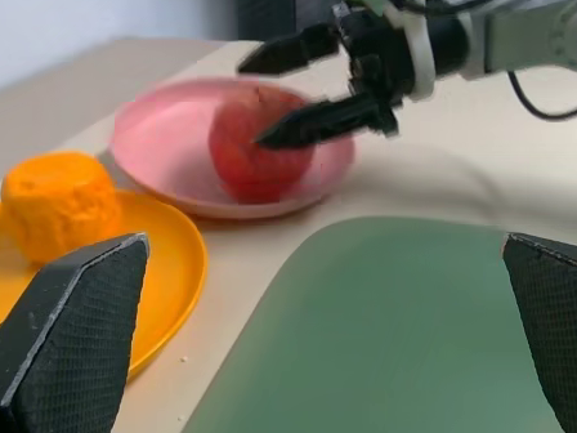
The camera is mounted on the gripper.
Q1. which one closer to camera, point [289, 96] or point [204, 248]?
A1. Point [204, 248] is the nearer one.

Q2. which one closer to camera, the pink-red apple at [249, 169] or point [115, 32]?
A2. The pink-red apple at [249, 169] is the nearer one.

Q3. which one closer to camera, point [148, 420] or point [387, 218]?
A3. Point [148, 420] is the nearer one.

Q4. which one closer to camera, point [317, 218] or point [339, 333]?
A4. Point [339, 333] is the nearer one.

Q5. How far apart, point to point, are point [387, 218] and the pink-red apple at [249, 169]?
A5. About 99 mm.

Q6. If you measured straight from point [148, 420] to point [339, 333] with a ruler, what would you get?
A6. The distance is about 99 mm.

